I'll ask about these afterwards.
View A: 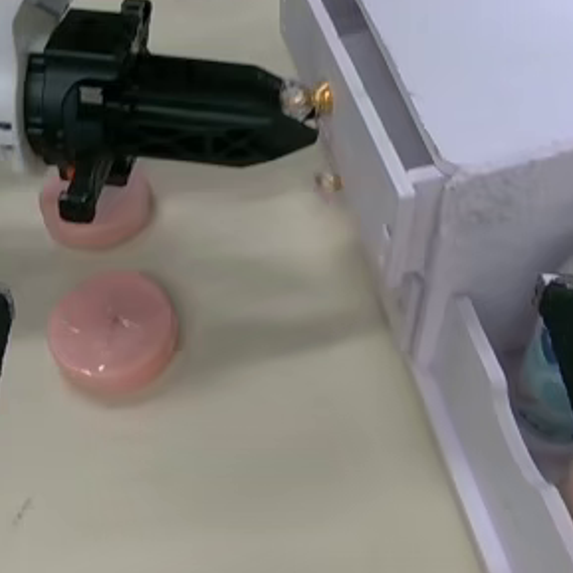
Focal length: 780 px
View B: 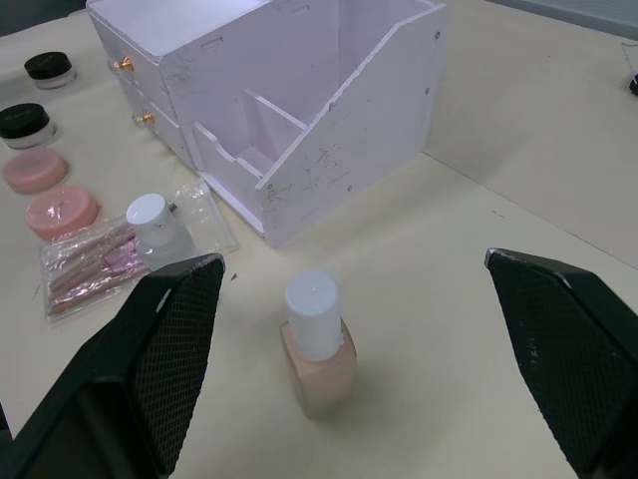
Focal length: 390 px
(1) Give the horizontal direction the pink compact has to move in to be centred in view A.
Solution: right
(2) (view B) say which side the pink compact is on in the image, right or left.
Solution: left
